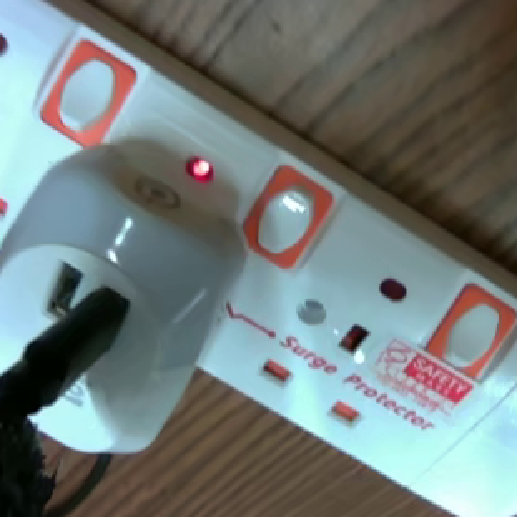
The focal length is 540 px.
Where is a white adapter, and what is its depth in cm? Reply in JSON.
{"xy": [110, 231], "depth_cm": 10.2}
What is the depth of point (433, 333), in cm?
13.3
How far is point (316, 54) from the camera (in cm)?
13.5
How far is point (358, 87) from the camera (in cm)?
13.7
